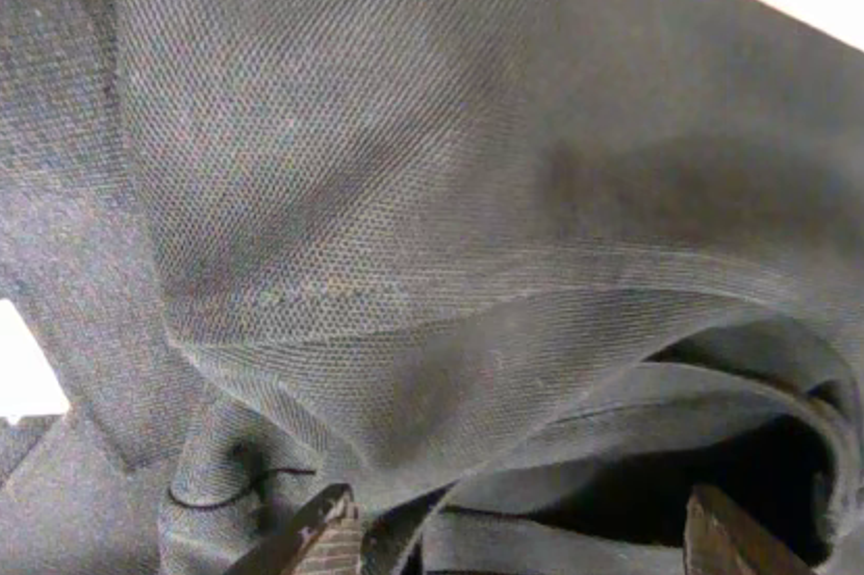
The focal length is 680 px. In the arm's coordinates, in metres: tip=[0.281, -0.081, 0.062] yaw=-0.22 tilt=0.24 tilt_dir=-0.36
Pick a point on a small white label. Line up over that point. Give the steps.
Small white label: at (19, 382)
Spot straight below the gripper: (450, 271)
Error right in the picture: about -0.097 m
Error up in the picture: about -0.017 m
Picture right, in the arm's axes = (cos(yaw), sin(yaw)) = (cos(-0.22), sin(-0.22)) = (0.976, -0.218)
Picture up, in the arm's axes = (-sin(yaw), cos(yaw)) = (0.218, 0.976)
Move = error right * picture right + error up * picture up = -0.097 * (0.976, -0.218) + (-0.017) * (0.218, 0.976) = (-0.098, 0.005) m
Target = tip + move = (0.281, -0.081) + (-0.098, 0.005) = (0.183, -0.076) m
Length of the move = sqrt((-0.098)^2 + 0.005^2) = 0.098 m
Lined up before the move (within 0.02 m)? 0.098 >= 0.02, so no
